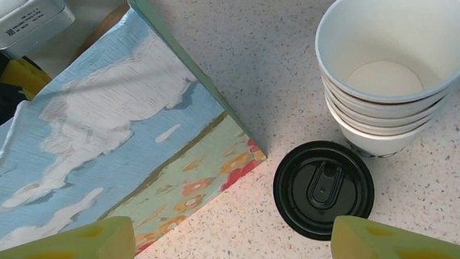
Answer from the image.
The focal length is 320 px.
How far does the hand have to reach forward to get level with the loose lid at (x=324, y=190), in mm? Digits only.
171

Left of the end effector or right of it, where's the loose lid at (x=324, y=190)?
right

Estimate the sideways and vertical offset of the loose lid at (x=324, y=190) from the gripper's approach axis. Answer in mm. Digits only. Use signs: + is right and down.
[90, 126]

